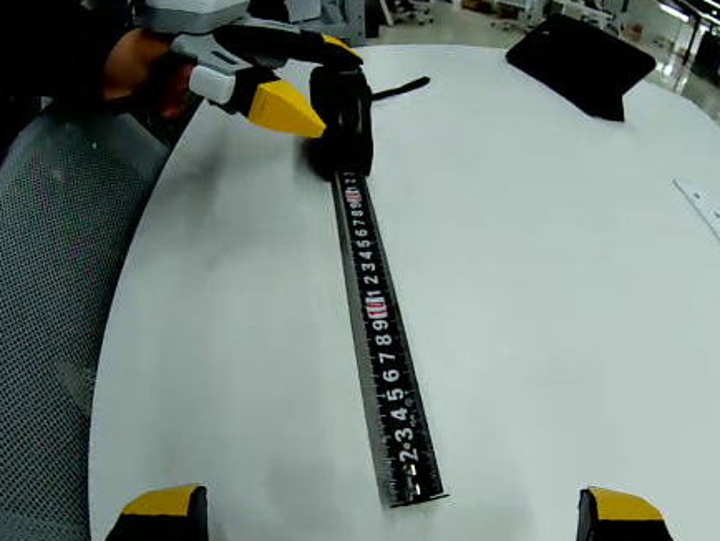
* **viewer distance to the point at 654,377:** 15.4 cm.
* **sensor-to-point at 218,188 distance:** 27.9 cm.
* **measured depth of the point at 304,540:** 12.7 cm.
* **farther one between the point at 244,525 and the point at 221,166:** The point at 221,166.
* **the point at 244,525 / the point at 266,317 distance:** 11.6 cm.
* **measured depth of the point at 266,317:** 20.0 cm.
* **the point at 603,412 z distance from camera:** 14.8 cm.
